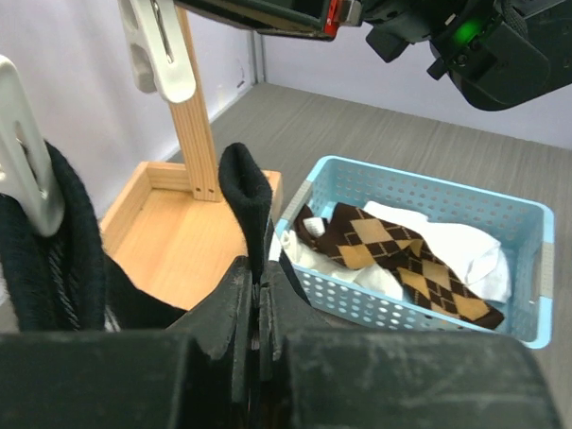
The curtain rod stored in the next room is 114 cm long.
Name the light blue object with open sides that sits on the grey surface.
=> a plastic basket
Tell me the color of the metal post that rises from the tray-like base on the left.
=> The post is wooden, light tan.
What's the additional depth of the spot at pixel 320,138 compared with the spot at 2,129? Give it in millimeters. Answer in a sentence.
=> Compared with the spot at 2,129, the spot at pixel 320,138 is farther from the lens by 686 millimeters.
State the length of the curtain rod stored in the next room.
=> The curtain rod is 114 cm long.
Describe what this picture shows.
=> A black gripper is in front of a dark piece of fabric, with a wooden stand, white clips holding dark fabric on the left, and a light blue basket of brown-patterned and white cloth items on a grey surface.
